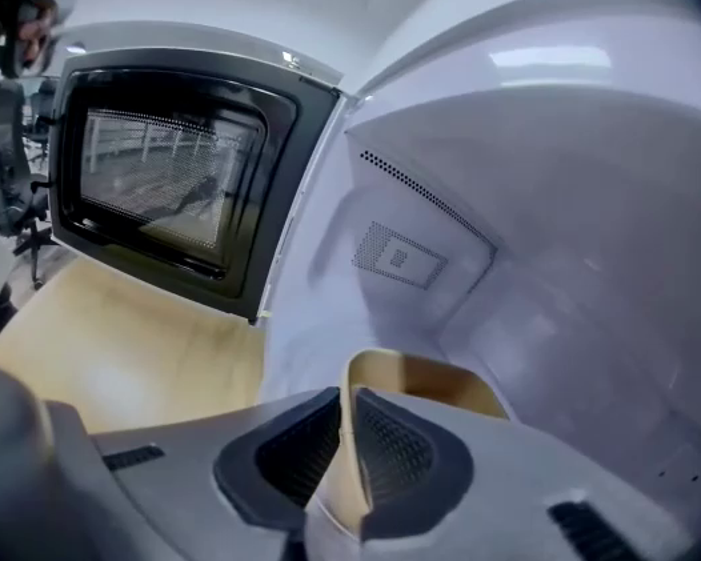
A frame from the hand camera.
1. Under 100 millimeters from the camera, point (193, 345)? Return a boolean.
False
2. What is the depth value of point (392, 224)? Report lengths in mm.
~217 millimeters.
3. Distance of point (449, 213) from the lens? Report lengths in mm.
~206 millimeters.
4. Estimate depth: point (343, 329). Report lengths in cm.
~22.3 centimeters.
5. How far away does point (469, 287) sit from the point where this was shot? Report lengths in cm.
~29.3 centimeters.
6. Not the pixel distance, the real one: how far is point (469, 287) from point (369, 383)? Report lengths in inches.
~9.4 inches.
